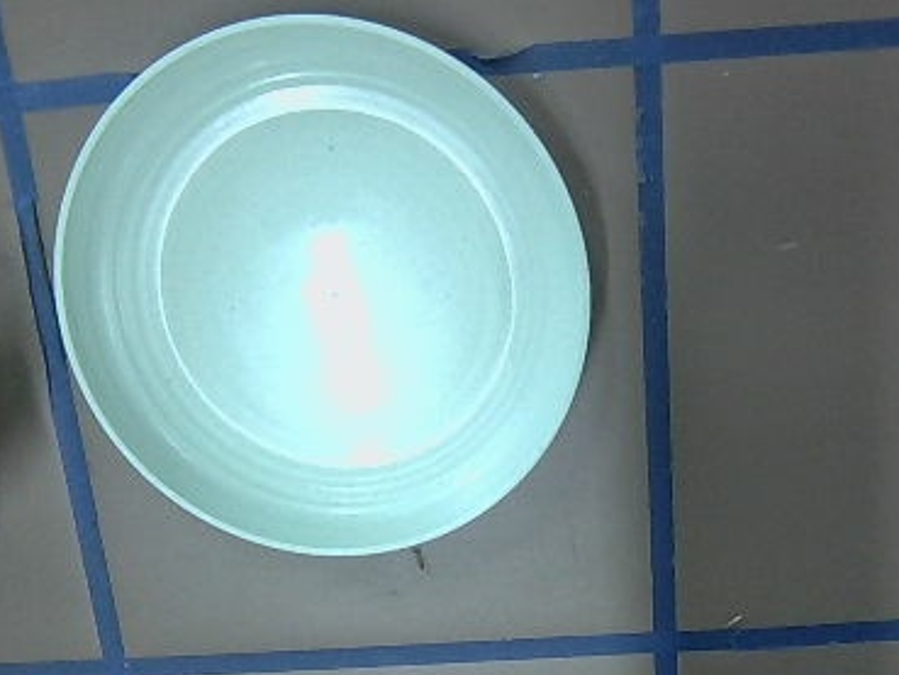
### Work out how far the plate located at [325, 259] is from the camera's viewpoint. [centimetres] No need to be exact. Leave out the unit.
43

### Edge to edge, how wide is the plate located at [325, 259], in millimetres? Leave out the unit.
196

